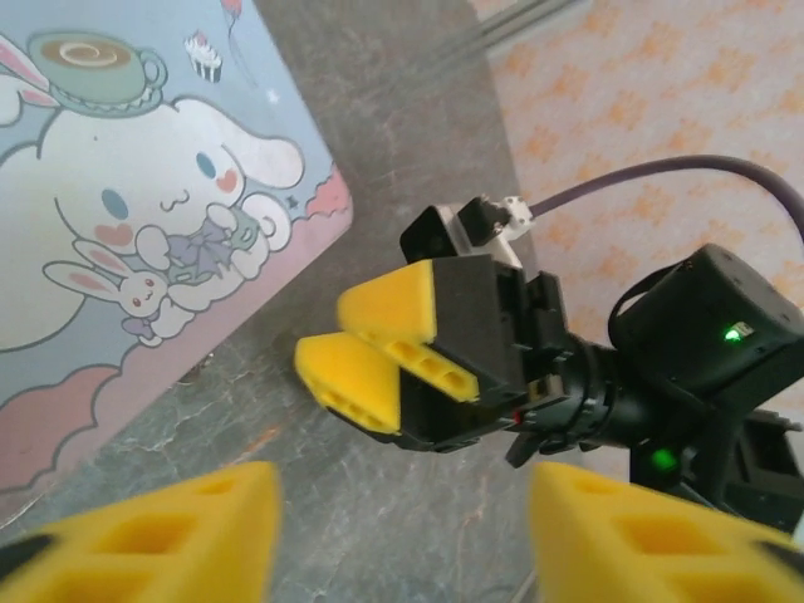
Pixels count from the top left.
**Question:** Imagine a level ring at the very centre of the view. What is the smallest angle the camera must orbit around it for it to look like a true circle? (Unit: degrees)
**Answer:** 59 degrees

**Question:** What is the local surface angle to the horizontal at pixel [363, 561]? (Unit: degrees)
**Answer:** 0 degrees

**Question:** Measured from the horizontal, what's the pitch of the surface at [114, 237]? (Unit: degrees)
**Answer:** 1 degree

